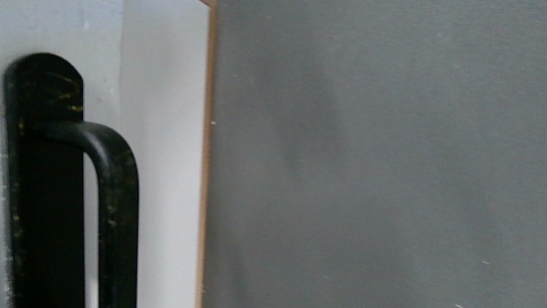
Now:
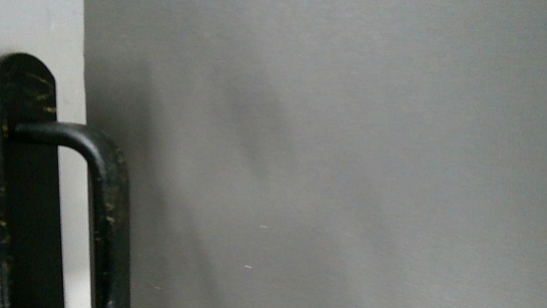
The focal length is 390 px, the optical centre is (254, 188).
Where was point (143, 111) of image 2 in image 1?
[349, 122]
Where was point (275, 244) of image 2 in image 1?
[497, 287]
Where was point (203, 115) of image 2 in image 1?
[423, 131]
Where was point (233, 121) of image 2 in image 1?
[462, 140]
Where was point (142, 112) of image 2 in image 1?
[348, 123]
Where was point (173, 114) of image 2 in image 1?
[386, 128]
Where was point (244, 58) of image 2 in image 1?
[486, 65]
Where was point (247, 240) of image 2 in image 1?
[462, 278]
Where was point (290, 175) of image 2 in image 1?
[530, 207]
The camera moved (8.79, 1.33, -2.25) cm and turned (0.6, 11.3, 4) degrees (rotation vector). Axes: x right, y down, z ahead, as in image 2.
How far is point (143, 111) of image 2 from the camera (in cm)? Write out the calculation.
Same point in image 1: (349, 122)
Lens distortion: small
Without the rotation = (349, 122) rotated by (-0.6, -11.3, -4) degrees = (266, 124)
Parallax in x = 266 − 143 = 123 px
Pixels from centre = 266 − 254 = 12 px
Depth = (focal length × move right − pixels from centre × move ahead) / parallax = (390 × 8.79 − 12 × (-2.25)) / 123 = (3428.1 − (-27)) / 123 = 3455.1 / 123 = 28.1 cm
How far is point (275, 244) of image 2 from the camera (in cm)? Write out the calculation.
Same point in image 1: (497, 287)
Lens distortion: small
Without the rotation = (497, 287) rotated by (-0.6, -11.3, -4) degrees = (407, 269)
Parallax in x = 407 − 275 = 132 px
Pixels from centre = 407 − 254 = 153 px
Depth = (focal length × move right − pixels from centre × move ahead) / parallax = (390 × 8.79 − 153 × (-2.25)) / 132 = (3428.1 − (-344.25)) / 132 = 3772.35 / 132 = 28.6 cm
